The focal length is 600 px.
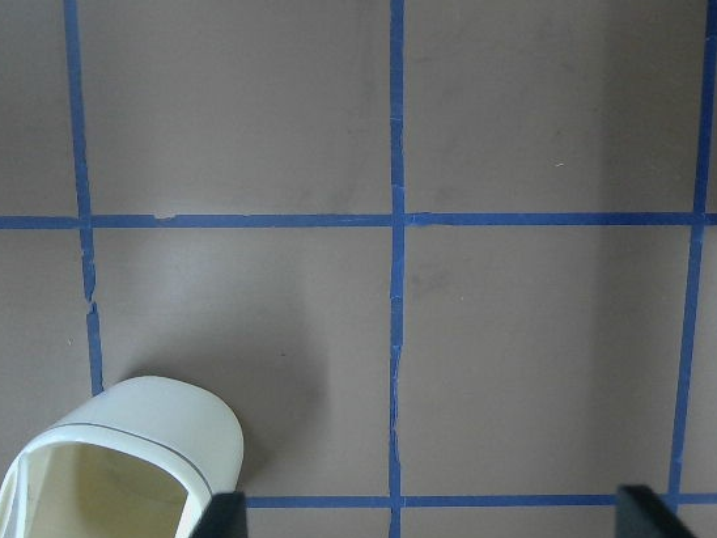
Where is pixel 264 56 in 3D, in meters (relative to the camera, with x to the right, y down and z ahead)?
(-0.069, -0.157, 0.454)

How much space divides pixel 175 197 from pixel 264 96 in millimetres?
103

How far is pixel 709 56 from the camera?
0.443 metres

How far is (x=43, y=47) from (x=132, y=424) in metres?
0.284

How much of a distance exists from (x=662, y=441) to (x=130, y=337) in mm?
446

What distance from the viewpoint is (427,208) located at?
46.9cm

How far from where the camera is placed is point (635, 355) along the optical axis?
0.481 metres

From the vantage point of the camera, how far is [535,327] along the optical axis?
1.575 ft

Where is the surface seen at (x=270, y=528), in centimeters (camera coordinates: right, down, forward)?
(-7.5, 22.0, 51.5)

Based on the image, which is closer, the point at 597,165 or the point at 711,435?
the point at 597,165

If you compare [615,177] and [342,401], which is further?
[342,401]

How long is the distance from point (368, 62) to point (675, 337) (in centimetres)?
32.6

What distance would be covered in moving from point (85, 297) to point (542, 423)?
38.2 cm

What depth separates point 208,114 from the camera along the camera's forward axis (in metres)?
0.463

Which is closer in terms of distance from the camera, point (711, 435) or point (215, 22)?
point (215, 22)

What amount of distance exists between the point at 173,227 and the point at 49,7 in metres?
0.179

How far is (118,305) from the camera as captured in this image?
48.9 cm

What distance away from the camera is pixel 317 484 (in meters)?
0.507

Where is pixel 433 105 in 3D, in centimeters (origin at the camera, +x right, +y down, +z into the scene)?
(5.7, -12.3, 45.6)

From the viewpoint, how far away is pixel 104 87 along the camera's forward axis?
46.0 cm

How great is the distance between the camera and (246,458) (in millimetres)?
506
